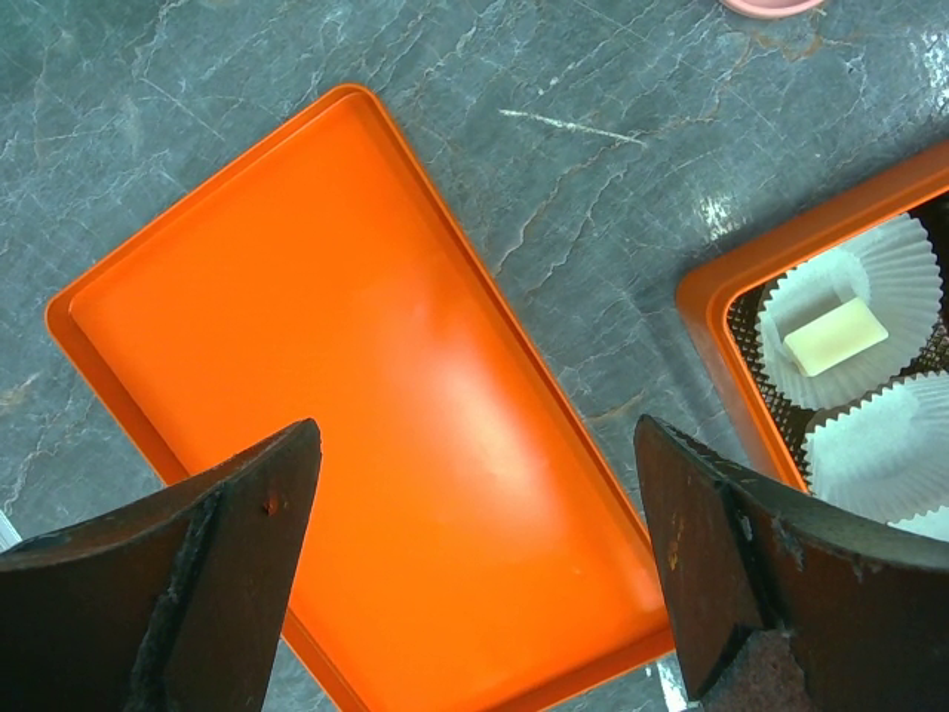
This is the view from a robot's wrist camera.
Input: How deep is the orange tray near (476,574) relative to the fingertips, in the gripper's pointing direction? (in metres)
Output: About 0.029 metres.
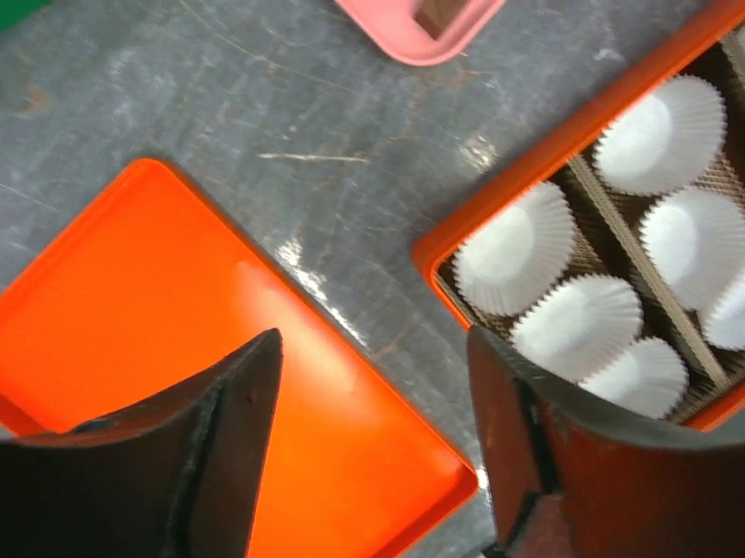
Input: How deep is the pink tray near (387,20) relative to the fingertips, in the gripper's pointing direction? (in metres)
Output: About 0.212 metres.
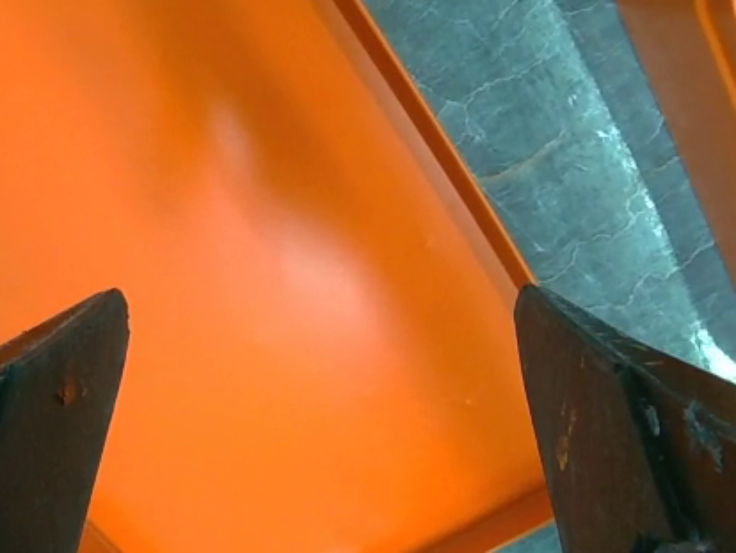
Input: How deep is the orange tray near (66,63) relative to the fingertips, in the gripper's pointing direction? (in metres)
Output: About 0.096 metres.
